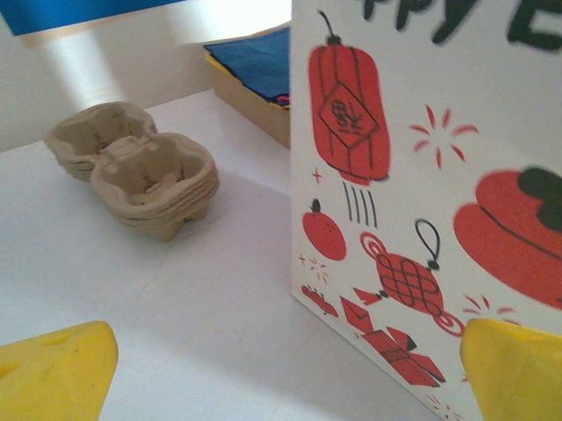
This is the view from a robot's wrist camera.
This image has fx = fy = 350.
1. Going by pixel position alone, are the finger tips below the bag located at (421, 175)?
Yes.
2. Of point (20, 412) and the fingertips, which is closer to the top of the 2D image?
The fingertips.
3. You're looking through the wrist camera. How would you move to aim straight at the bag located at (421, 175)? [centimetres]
Right: 5.1 centimetres, up: 2.7 centimetres.
